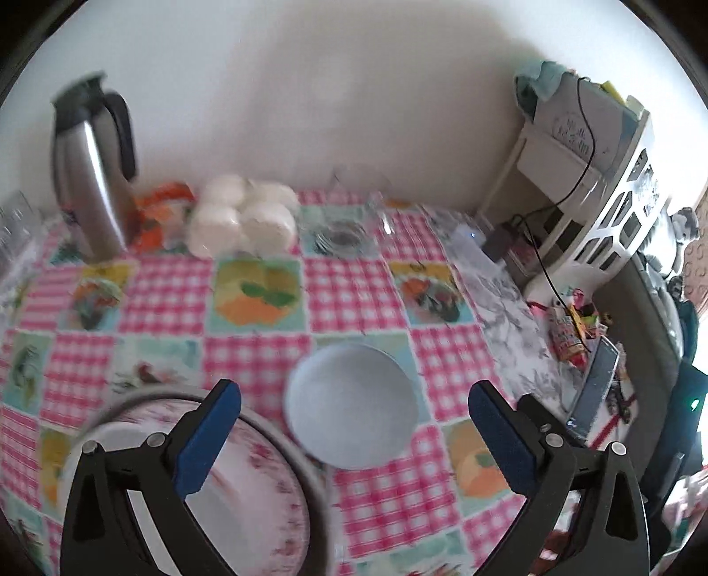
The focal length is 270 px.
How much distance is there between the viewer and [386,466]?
0.769 ft

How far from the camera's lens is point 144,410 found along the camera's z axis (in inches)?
6.32

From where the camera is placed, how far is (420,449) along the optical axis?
25.1cm

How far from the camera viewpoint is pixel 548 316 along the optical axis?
450 mm

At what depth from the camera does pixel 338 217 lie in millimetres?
353

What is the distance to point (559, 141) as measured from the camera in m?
0.34

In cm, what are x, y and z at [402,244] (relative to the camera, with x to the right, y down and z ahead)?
(8.3, -10.1, 44.2)

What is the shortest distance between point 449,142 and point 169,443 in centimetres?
61.8

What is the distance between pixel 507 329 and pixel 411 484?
0.951 feet

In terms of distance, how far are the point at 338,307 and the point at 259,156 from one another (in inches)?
12.97

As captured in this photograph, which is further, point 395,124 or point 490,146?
point 490,146

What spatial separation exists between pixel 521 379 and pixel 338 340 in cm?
27.6

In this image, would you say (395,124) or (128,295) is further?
(395,124)

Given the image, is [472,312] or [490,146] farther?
[490,146]

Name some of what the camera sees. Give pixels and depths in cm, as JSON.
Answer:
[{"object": "plain white wall", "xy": [354, 89], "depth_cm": 36.0}, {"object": "worktop", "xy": [354, 288], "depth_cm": 35.7}]

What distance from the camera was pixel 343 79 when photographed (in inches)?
13.41

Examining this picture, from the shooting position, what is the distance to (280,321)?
0.30 metres

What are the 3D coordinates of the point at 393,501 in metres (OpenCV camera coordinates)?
(0.039, 0.192, 0.212)
